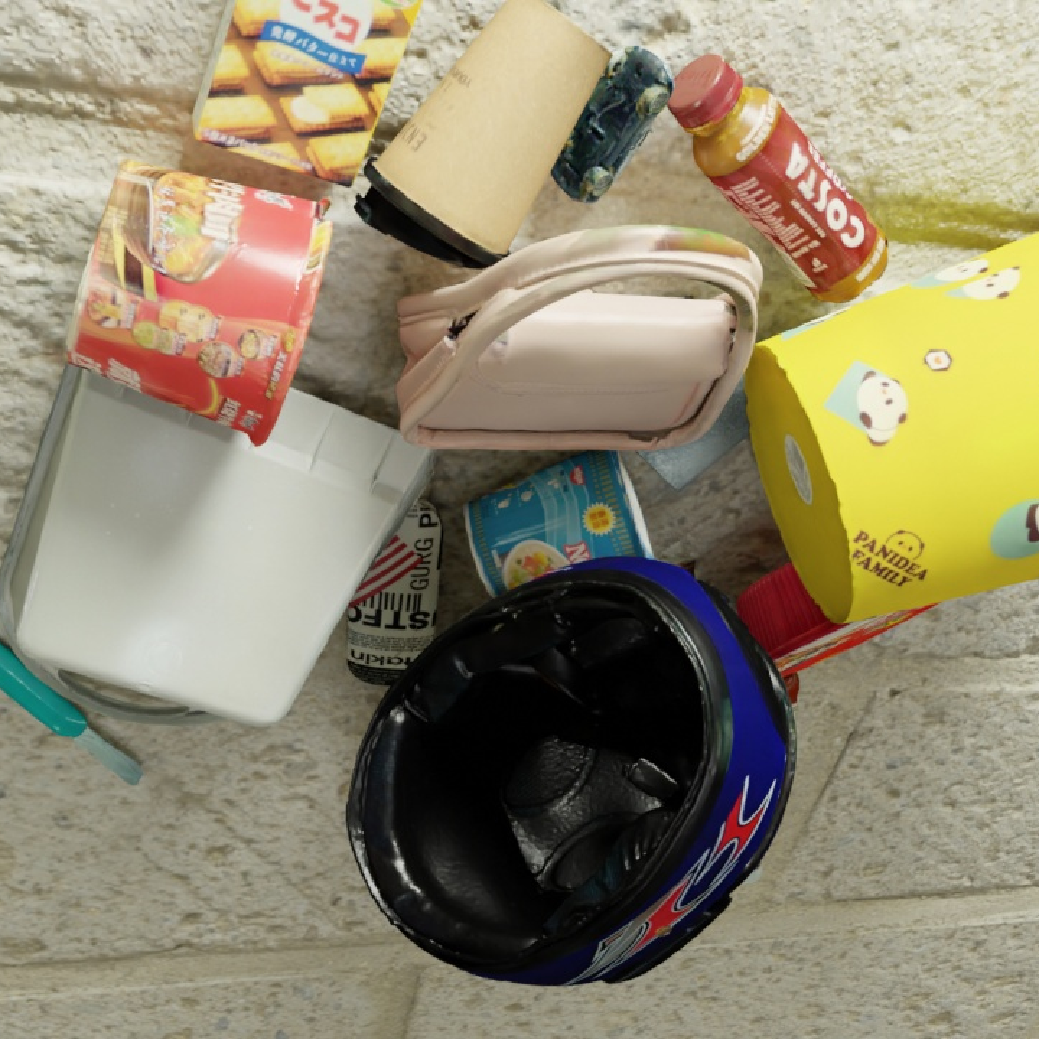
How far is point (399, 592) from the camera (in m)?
0.882
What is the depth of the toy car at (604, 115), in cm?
73.9
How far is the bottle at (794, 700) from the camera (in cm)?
109.3
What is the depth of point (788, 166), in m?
0.749
